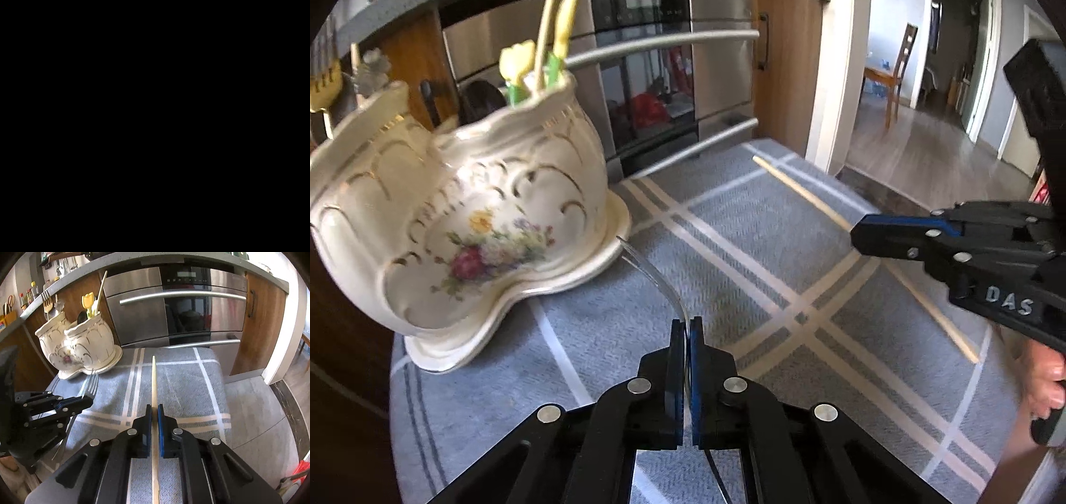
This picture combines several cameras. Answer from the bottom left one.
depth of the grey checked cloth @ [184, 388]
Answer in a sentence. Along the camera's viewing axis, the grey checked cloth @ [184, 388] is 18.7 centimetres out.
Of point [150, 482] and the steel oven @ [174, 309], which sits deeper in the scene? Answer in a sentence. Of point [150, 482] and the steel oven @ [174, 309], the more remote from the camera is the steel oven @ [174, 309].
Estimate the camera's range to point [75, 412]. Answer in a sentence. In camera coordinates, point [75, 412] has a depth of 13.6 centimetres.
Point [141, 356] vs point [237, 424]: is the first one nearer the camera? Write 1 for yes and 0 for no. 1
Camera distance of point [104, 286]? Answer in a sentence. The estimated depth of point [104, 286] from the camera is 30.1 centimetres.
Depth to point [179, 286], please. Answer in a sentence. Seen from the camera, point [179, 286] lies at a depth of 33.0 centimetres.
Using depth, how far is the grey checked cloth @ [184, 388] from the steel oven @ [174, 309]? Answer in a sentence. The grey checked cloth @ [184, 388] and the steel oven @ [174, 309] sit about 34.7 centimetres from each other.
